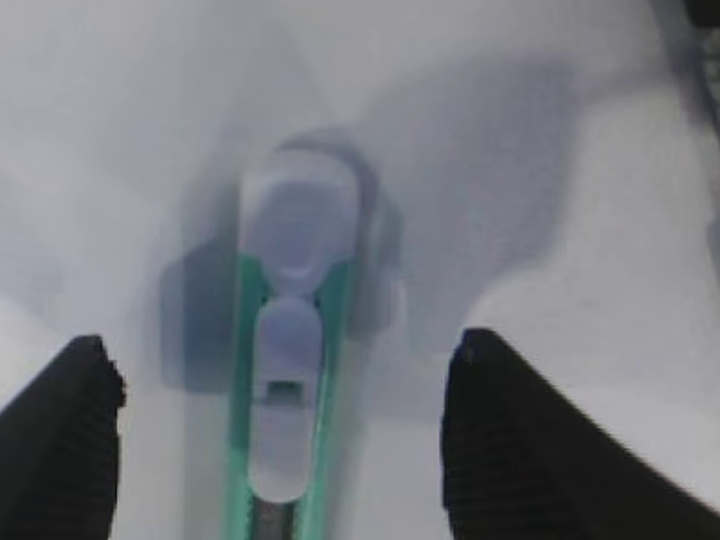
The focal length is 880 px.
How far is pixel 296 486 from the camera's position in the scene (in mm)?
132

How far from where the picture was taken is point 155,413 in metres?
0.138

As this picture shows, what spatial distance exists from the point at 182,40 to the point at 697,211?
7.6cm

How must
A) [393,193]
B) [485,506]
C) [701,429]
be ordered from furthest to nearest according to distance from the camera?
1. [701,429]
2. [393,193]
3. [485,506]

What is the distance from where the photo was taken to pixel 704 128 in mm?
124

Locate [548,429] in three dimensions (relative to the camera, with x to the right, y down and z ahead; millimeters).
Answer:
(19, 16, 94)

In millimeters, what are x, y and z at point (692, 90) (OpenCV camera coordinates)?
(44, -24, 122)

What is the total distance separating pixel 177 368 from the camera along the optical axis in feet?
0.442

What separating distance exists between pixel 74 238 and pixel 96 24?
0.031 m

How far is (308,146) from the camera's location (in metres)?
0.121

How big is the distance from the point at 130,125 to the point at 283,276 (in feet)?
0.096

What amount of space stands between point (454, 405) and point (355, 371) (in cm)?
2.6

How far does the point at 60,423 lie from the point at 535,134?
7.2cm

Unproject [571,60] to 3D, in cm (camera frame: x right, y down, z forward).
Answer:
(2.8, -2.8, 11.8)

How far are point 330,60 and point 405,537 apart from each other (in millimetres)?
81

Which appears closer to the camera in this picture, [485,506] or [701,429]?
[485,506]

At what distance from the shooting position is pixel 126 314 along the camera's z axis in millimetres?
130

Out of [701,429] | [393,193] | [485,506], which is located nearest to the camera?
[485,506]

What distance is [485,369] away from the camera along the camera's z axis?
106 mm

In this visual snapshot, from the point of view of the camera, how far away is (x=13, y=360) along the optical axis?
132 millimetres

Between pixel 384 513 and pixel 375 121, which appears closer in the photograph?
pixel 375 121

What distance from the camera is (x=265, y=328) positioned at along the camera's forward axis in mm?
119

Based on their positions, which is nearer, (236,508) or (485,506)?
(485,506)
